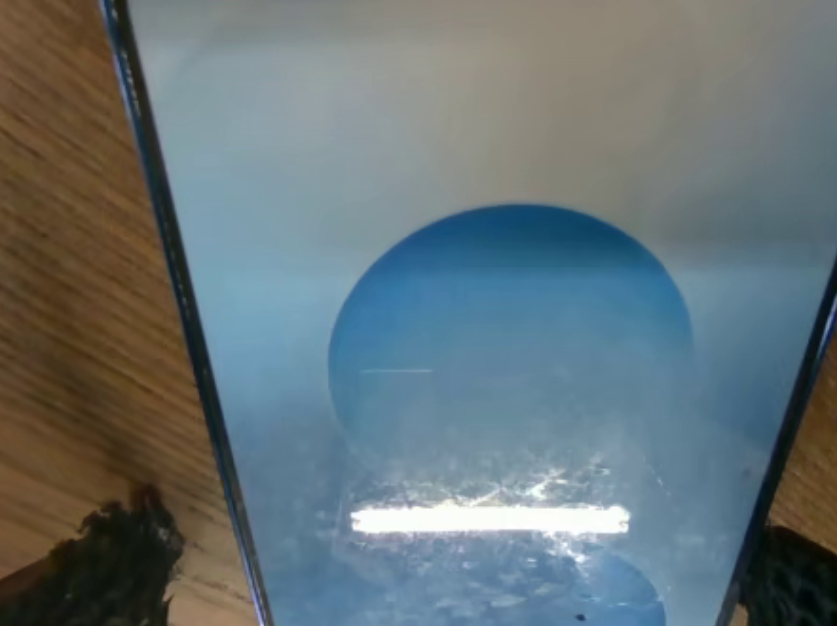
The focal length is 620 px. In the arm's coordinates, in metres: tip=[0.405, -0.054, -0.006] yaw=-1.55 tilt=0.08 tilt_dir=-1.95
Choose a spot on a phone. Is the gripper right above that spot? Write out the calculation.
Phone: pixel (511, 200)
Going straight down, the gripper lands at: (462, 555)
Error right in the picture ≈ 0.004 m
Error up in the picture ≈ 0.057 m
Picture right, in the arm's axes = (cos(yaw), sin(yaw)) = (cos(-1.55), sin(-1.55)) = (0.021, -1.000)
Picture up, in the arm's axes = (-sin(yaw), cos(yaw)) = (1.000, 0.021)
Move = error right × picture right + error up × picture up = 0.004 × (0.021, -1.000) + 0.057 × (1.000, 0.021) = (0.057, -0.003) m
Target = tip + move = (0.405, -0.054) + (0.057, -0.003) = (0.462, -0.057) m
Length of the move = √(0.057² + (-0.003)²) = 0.057 m
Lined up (within 0.02 m)? 0.057 ≥ 0.02, so no
